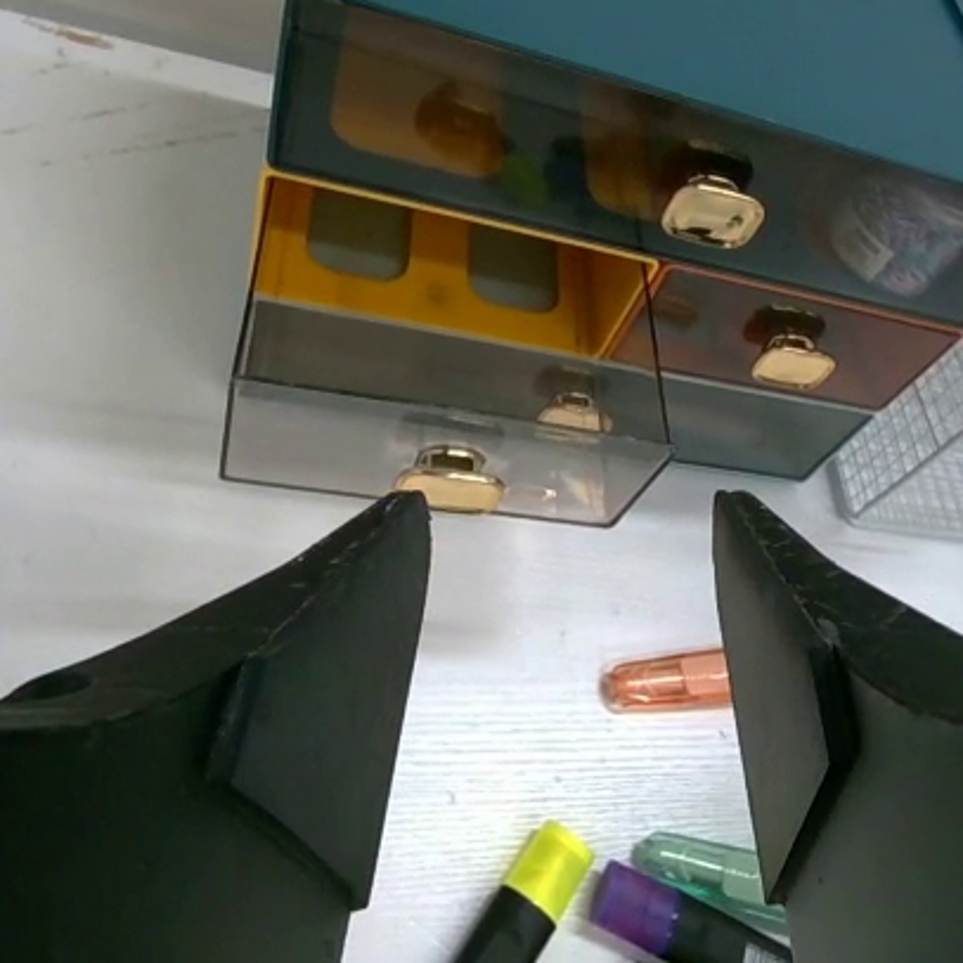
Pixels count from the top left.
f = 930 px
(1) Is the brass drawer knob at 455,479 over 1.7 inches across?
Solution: No.
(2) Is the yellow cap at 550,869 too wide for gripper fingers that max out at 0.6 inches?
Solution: Yes.
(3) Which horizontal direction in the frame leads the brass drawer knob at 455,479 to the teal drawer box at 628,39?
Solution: Right.
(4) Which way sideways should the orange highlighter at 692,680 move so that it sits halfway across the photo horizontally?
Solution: Left.
